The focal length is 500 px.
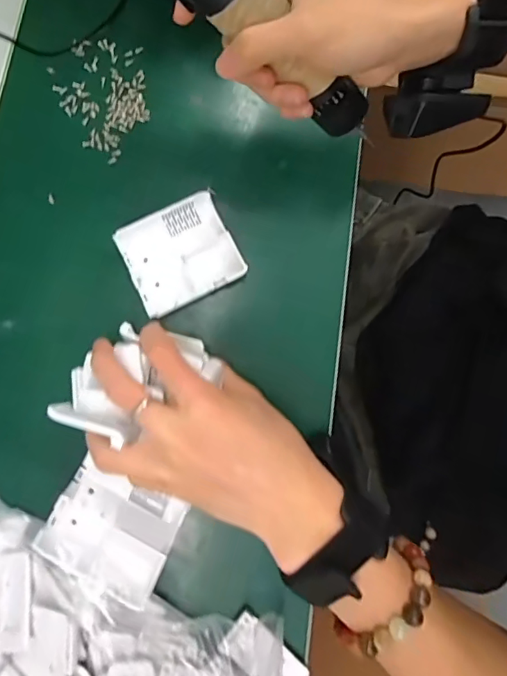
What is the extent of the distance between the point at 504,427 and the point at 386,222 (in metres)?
0.25

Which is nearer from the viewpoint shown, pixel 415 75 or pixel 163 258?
pixel 415 75

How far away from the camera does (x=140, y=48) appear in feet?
1.23

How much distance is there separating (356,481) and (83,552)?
25.9 cm

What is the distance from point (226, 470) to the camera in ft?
0.96

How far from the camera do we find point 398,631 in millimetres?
288

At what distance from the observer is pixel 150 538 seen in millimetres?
350

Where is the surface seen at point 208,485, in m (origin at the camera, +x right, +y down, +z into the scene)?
(-0.027, 0.080, 0.300)

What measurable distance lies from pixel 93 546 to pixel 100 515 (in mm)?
19

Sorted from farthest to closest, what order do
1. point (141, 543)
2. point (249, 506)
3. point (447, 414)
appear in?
1. point (447, 414)
2. point (141, 543)
3. point (249, 506)

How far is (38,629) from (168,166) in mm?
324

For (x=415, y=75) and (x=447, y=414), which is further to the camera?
(x=447, y=414)

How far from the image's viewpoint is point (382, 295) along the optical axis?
1.731 ft

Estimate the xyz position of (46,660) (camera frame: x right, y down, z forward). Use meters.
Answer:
(-0.132, 0.198, 0.344)

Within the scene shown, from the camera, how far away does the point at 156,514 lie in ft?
1.19

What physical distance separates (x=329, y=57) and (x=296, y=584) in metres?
0.29

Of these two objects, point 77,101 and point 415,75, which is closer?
point 415,75

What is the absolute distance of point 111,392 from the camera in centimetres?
30.0

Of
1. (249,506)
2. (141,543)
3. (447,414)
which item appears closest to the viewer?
(249,506)

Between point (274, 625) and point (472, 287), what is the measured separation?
0.932 ft

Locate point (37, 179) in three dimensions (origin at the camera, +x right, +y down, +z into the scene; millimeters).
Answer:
(-168, -123, 359)

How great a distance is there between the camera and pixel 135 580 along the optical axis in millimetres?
334

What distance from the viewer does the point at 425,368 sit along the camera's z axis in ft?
1.43
